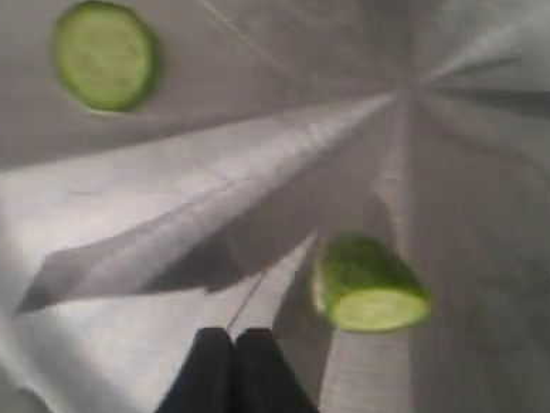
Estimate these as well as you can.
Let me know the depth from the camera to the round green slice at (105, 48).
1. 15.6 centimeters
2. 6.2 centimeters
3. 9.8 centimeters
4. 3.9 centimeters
1.
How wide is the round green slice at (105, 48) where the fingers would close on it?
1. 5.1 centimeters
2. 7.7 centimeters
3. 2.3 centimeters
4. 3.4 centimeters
3.
